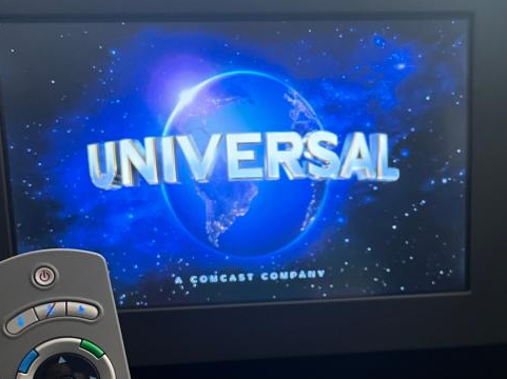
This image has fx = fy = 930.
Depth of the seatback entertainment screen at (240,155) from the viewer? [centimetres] Roughly 68.9 cm from the viewpoint.
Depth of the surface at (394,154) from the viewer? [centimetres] Roughly 70.3 cm from the viewpoint.
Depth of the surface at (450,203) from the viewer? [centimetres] Roughly 71.4 cm from the viewpoint.
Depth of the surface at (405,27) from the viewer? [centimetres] Roughly 68.8 cm from the viewpoint.
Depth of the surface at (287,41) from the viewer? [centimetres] Roughly 68.2 cm from the viewpoint.
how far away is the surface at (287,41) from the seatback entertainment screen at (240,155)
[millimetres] They're about 89 mm apart.
